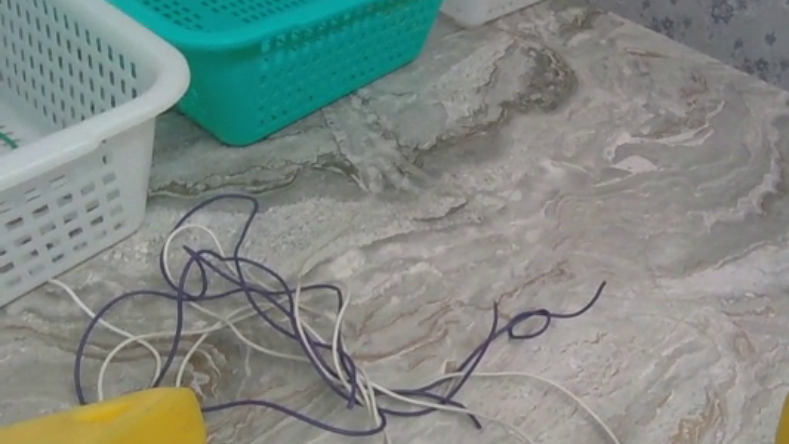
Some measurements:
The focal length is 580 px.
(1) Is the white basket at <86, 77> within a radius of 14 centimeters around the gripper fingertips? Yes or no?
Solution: no
